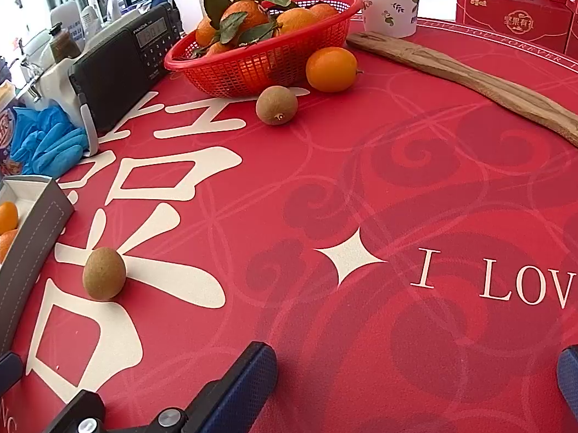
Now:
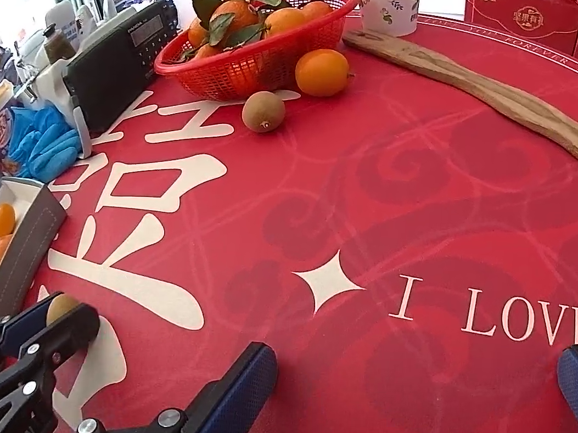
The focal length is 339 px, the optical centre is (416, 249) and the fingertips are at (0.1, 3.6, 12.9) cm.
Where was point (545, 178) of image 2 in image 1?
[546, 163]
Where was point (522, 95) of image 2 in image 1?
[522, 90]
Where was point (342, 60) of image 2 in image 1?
[351, 57]
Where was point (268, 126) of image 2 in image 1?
[282, 118]
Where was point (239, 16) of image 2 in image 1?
[250, 15]
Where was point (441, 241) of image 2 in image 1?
[455, 218]
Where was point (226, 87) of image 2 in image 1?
[237, 83]
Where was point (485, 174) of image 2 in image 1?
[491, 159]
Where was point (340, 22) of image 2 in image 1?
[346, 23]
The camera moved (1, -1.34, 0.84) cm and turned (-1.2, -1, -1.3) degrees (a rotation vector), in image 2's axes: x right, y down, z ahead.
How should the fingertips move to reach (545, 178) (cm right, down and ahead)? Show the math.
Same point in image 1: (546, 163)
Lens distortion: too large to triangulate
Depth by eye ≈ 16.5 cm
Right of the camera ≈ 6.7 cm
Down from the camera ≈ -3.7 cm
From the fingertips = (right, down, depth) - fingertips = (6.7, -3.7, 16.5) - (0.1, 3.6, 12.9) = (6.6, -7.3, 3.6) cm
Between the fingers? no
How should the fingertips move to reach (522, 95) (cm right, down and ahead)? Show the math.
Same point in image 1: (522, 90)
Lens distortion: too large to triangulate
Depth by eye ≈ 19.5 cm
Right of the camera ≈ 6.9 cm
Down from the camera ≈ -9.9 cm
From the fingertips = (right, down, depth) - fingertips = (6.9, -9.9, 19.5) - (0.1, 3.6, 12.9) = (6.8, -13.5, 6.6) cm
Between the fingers? no
